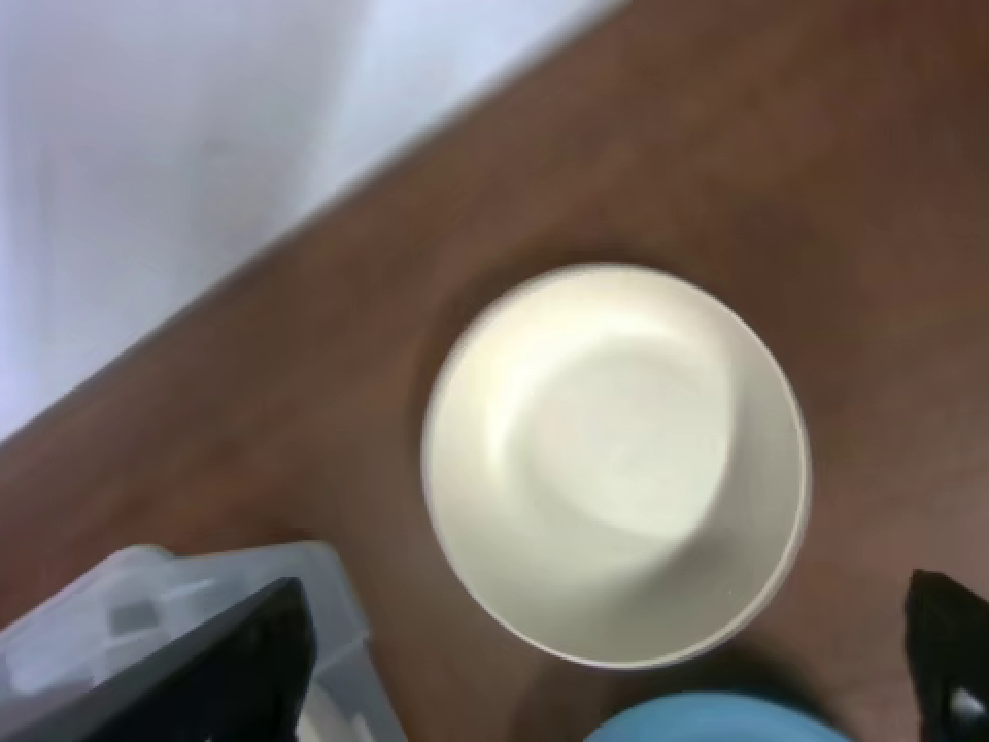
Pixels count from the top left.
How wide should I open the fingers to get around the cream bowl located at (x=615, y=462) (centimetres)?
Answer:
20.4 cm.
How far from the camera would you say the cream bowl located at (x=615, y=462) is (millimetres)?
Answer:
385 mm.
